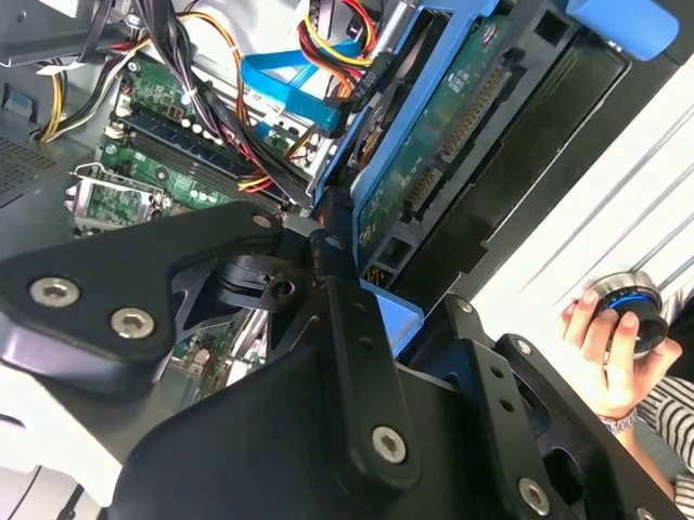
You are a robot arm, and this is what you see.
Operator: Need depth of the spot at pixel (217, 196) from the camera. Report lengths in mm. No need to be exact.
Robot: About 371 mm from the camera.
Operator: How far is the spot at pixel (617, 451) from me, looking through this camera (mm)? No need to be exact.
Robot: Depth: 90 mm.
Operator: Can you tell how far the spot at pixel (299, 146) is from the camera (mm)? No need to be exact.
Robot: 297 mm from the camera.
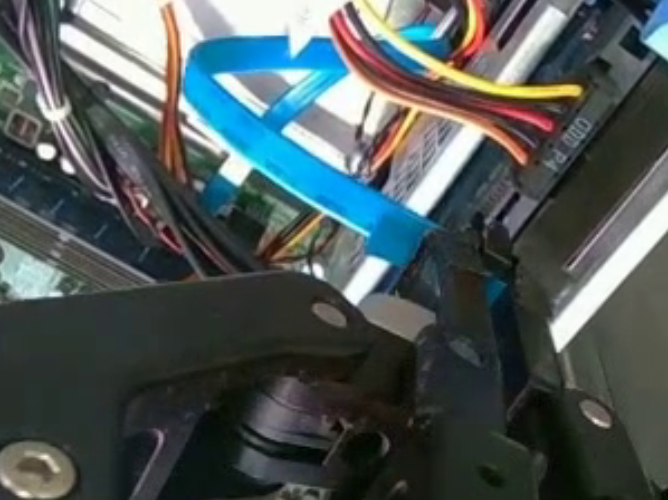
Operator: Need depth of the spot at pixel (211, 478) from the camera. Report lengths in mm. No need to be exact.
Robot: About 104 mm from the camera.
Operator: How far is the spot at pixel (664, 458) from me, looking through this camera (mm)? No need to be exact.
Robot: Depth: 229 mm.
Operator: Can you tell how far the spot at pixel (77, 141) is from the camera (mm)? No need to be exact.
Robot: 258 mm from the camera.
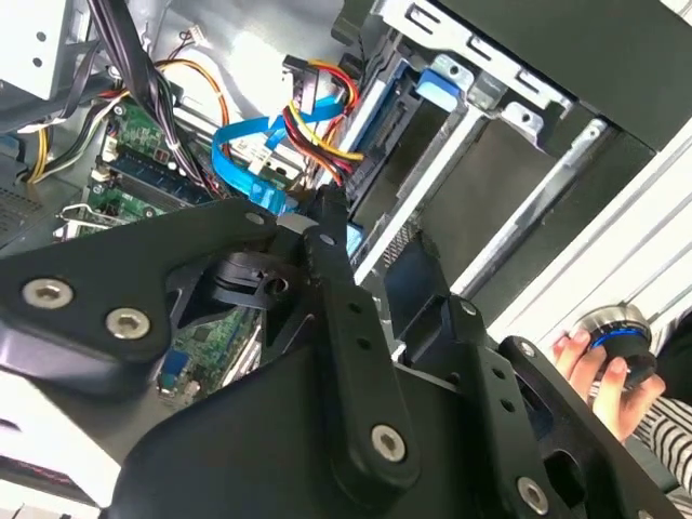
Operator: Need depth of the spot at pixel (488, 190) from the camera. Report lengths in mm. No need to be exact.
Robot: About 260 mm from the camera.
Operator: How far is the spot at pixel (351, 210) from me, looking through this camera (mm)? No need to be exact.
Robot: Depth: 203 mm.
Operator: Can you tell how far the spot at pixel (29, 407) is from the camera (mm)? No need to be exact.
Robot: 61 mm from the camera.
